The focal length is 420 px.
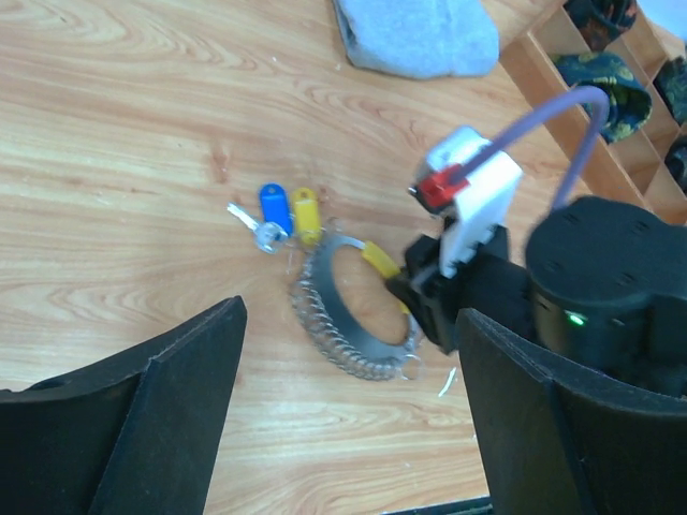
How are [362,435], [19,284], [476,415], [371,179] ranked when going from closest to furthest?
1. [476,415]
2. [19,284]
3. [362,435]
4. [371,179]

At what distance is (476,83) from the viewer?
0.491m

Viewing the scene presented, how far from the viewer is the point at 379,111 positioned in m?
0.422

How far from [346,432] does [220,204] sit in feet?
0.713

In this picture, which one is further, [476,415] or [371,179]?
[371,179]

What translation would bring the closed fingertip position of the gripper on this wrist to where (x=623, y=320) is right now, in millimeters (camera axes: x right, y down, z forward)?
(110, 5, 17)

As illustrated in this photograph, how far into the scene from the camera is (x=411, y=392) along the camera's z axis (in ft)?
1.277

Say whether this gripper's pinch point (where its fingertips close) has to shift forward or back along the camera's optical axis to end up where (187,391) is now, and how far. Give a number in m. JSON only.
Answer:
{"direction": "back", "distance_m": 0.049}

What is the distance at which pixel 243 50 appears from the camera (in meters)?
0.366

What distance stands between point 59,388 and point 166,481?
0.035 m

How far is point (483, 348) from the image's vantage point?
0.118 metres

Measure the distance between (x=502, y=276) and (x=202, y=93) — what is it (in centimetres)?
27.6

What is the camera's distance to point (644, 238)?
169mm

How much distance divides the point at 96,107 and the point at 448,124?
33.6 centimetres

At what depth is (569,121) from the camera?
0.511 meters

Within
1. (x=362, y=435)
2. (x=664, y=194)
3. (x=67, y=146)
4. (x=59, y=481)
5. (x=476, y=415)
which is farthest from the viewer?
(x=664, y=194)

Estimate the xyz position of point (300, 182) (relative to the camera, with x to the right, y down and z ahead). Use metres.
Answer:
(-0.044, -0.069, 0.371)

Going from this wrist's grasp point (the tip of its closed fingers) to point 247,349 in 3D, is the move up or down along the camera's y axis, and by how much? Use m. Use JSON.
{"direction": "down", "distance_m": 0.051}

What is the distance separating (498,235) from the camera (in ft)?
0.921

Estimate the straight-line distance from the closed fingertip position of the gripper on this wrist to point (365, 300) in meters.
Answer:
0.234

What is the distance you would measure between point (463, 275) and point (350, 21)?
270mm

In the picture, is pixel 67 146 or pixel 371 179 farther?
pixel 371 179

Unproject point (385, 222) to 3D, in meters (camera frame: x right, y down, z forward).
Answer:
(0.034, -0.037, 0.405)

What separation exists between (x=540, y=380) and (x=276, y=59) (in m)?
0.377

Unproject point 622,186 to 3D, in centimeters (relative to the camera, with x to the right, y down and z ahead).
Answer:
(34.5, -9.5, 52.6)

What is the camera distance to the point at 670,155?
56.2 centimetres
